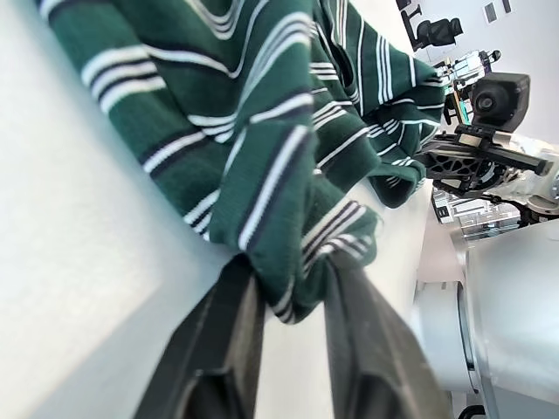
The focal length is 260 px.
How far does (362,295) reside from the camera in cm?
6.7

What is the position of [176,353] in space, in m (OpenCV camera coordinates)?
(-0.023, 0.026, 0.055)

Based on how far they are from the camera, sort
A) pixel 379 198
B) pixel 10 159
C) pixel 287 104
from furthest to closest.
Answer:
pixel 379 198 → pixel 287 104 → pixel 10 159

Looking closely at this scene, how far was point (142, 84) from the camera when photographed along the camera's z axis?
7.3cm

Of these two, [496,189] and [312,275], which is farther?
[496,189]

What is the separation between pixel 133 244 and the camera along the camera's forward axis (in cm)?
7.2

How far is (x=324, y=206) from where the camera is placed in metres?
0.10

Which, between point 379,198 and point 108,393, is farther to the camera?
point 379,198

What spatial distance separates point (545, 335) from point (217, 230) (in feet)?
0.60

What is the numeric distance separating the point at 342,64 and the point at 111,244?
0.21m

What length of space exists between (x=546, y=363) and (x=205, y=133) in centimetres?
20.0

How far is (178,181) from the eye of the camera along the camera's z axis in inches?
3.08

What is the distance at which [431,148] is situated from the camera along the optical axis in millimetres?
245

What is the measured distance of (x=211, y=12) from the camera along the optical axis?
9.5 centimetres

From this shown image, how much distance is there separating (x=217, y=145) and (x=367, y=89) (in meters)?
0.17

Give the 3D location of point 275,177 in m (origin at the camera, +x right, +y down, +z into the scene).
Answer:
(-0.003, -0.014, 0.073)

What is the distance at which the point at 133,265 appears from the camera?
0.234 ft

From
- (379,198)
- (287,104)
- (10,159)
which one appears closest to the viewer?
(10,159)

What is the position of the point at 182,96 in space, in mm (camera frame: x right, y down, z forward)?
(-33, -42, 84)

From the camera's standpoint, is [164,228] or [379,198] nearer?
[164,228]

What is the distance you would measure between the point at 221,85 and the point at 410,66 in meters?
0.18

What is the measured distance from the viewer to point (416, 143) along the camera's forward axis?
0.22 metres
